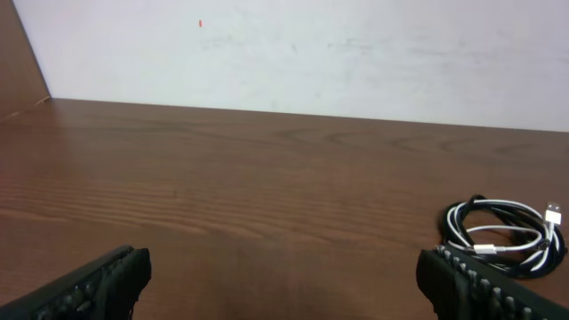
[request] Distance of the spot at pixel (145, 123) from the lens?
[reply] Estimated at 22 in.
[request] From the camera's point of view, is the spot at pixel (496, 35) or the spot at pixel (254, 193) farther away?
[reply] It's the spot at pixel (496, 35).
[request] Between the spot at pixel (407, 231) and the spot at pixel (95, 33), which is at greater depth?
[reply] The spot at pixel (95, 33), by depth.
[request] How far is it from the spot at pixel (95, 33) over to the spot at pixel (90, 265)?
[reply] 25 in
